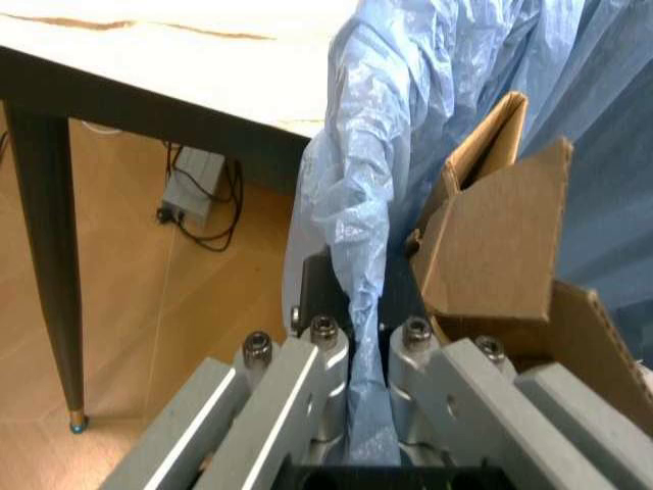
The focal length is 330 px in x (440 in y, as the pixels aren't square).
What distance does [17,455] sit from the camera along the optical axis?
2.214 ft

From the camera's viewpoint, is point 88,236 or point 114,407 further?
point 88,236

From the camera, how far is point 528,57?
0.536ft

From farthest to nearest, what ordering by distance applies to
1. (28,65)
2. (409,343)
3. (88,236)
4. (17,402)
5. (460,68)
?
(88,236)
(17,402)
(28,65)
(460,68)
(409,343)

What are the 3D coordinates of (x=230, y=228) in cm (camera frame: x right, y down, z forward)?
(-31.1, -5.1, 107.8)

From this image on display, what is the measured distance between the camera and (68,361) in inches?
21.68

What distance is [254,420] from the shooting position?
0.07 m

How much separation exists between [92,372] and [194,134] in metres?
0.77

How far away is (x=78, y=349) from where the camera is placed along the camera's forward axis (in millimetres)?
549

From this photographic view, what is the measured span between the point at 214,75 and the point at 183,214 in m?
0.89

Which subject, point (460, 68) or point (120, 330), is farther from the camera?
point (120, 330)

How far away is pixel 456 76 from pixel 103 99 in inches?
8.41

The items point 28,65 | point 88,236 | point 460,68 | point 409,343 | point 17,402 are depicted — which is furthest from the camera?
point 88,236

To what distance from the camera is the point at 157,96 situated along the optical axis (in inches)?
8.27

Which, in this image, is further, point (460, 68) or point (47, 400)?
point (47, 400)

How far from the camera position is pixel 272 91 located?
23.5 cm

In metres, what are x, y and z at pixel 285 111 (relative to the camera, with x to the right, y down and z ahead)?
(-0.028, -0.072, 0.232)

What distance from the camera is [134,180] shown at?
1021 millimetres

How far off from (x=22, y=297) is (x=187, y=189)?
0.45 m

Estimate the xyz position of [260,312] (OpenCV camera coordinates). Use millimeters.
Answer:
(-195, 143, 993)

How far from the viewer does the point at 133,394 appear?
79.1 cm

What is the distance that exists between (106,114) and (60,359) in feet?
1.58

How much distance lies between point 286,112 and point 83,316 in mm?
848
